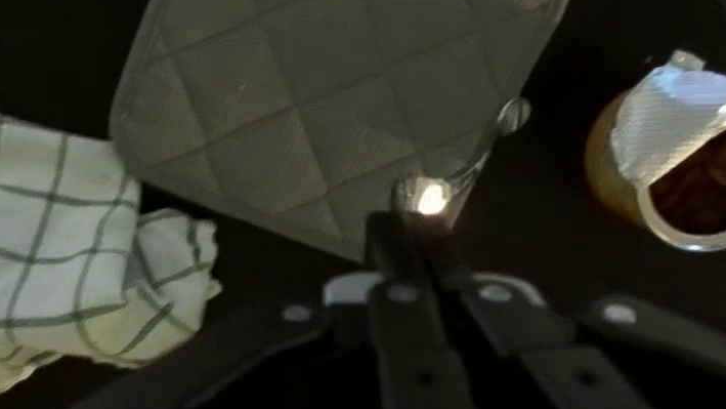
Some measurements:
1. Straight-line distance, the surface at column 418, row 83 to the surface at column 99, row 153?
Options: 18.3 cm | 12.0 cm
18.3 cm
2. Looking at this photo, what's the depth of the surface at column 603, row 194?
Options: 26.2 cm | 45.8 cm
45.8 cm
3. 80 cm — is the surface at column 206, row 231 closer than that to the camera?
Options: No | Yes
Yes
